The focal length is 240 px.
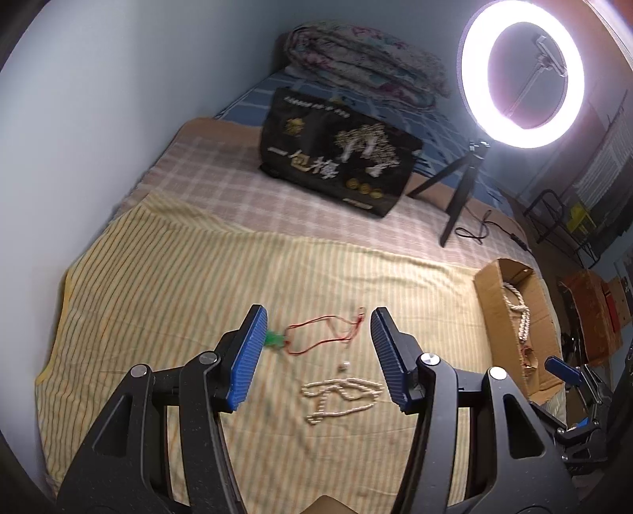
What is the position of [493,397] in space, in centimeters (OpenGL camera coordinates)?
(5.4, -4.6, -5.0)

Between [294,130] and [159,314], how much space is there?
0.303 metres

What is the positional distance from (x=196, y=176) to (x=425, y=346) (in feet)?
1.377

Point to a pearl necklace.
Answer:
(342, 397)

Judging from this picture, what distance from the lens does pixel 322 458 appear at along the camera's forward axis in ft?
0.579

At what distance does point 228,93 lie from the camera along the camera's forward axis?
0.555m

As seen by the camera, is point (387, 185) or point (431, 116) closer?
point (387, 185)

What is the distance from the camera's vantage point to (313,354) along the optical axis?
0.242 meters

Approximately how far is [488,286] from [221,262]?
0.398m

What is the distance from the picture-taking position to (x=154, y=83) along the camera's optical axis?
25.1cm

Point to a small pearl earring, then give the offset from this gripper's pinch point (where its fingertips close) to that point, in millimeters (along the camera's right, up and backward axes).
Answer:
[345, 366], offset (31, -89, -108)

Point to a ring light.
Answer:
(522, 75)

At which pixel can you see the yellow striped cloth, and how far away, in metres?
(178,285), 0.239 metres

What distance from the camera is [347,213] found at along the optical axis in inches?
15.10

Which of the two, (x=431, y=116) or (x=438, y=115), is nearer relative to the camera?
(x=431, y=116)

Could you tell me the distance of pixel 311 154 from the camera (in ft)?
1.143

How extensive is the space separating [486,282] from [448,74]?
38.37 inches

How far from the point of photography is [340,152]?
13.42 inches

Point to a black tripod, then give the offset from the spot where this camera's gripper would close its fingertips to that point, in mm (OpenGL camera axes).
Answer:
(459, 192), offset (253, 136, -242)

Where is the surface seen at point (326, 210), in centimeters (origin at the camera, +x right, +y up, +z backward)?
(1.5, 6.1, -37.4)

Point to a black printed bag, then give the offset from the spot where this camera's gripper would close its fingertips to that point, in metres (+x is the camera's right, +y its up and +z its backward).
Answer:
(336, 162), offset (0.030, 0.165, -0.219)

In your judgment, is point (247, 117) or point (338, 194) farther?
point (247, 117)

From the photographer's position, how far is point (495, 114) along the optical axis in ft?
0.811
